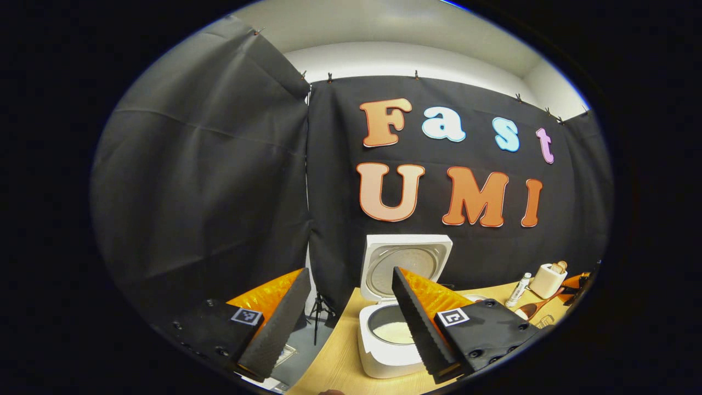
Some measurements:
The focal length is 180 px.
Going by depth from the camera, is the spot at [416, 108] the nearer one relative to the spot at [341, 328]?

No

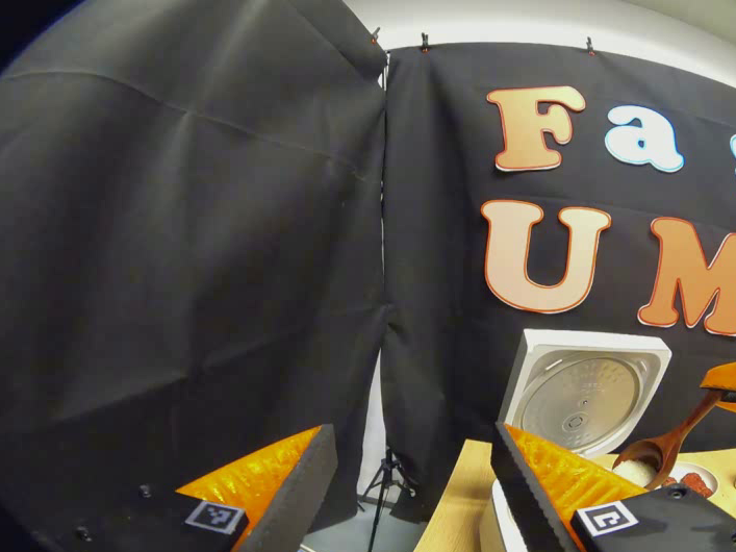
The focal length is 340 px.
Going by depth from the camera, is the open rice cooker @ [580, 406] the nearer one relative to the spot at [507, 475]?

No

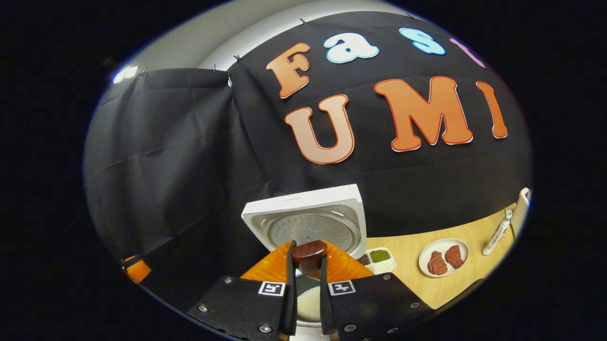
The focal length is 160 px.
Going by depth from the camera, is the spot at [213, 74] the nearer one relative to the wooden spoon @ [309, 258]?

No

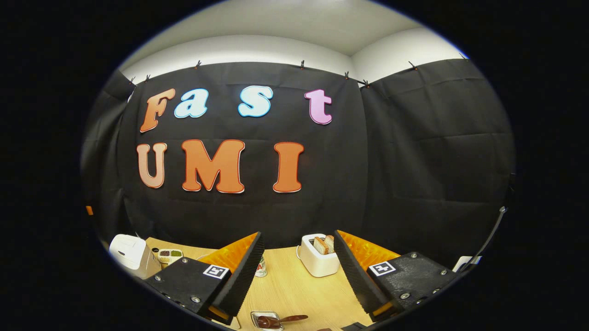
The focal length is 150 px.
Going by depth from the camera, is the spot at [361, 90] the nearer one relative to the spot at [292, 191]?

No

